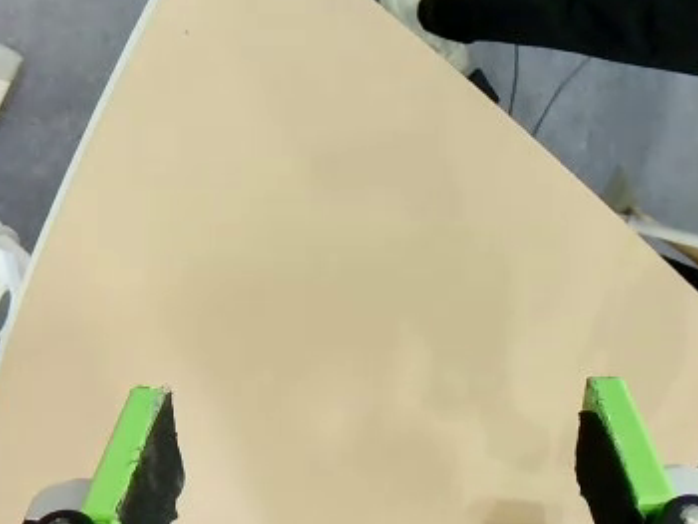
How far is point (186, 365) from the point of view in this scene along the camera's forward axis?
0.437 metres

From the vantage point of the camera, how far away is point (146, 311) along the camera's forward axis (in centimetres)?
41.0

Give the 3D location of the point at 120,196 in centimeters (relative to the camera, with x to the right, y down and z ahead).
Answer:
(-12.5, -3.5, 38.4)

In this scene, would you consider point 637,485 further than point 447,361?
No

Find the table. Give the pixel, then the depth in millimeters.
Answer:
(328, 230), 485 millimeters

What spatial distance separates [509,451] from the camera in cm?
70.3

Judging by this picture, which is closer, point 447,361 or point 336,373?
point 336,373

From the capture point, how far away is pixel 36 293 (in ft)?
1.196

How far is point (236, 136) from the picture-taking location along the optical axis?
0.422 m

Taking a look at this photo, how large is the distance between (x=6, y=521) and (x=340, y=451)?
0.255 meters

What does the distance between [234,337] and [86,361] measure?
10.0 centimetres

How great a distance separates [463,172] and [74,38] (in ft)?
2.770

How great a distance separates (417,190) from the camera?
0.532 m

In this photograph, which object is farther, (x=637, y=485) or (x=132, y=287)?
(x=132, y=287)

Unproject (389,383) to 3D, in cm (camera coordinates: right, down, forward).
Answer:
(3.2, 9.5, 56.2)

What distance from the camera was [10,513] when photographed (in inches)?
14.84

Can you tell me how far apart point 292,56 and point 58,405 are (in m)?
0.251

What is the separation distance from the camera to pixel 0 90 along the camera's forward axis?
3.411 ft
